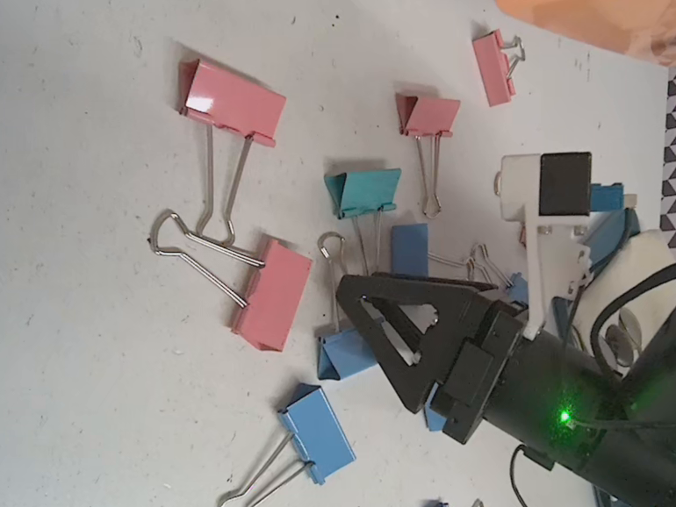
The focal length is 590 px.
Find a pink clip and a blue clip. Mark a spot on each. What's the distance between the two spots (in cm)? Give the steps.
Pink clip: at (227, 102), depth: about 29.7 cm
Blue clip: at (344, 354), depth: about 36.2 cm
Gap in the image plane: about 13.9 cm
Depth gap = 36.2 - 29.7 = 6.5 cm
Distance = sqrt(gap in the image plane^2 + depth gap^2) = sqrt(13.9^2 + 6.5^2) = 15.3 cm
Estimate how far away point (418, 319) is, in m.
0.34
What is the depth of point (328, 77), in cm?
36.5
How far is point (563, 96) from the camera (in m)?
0.60
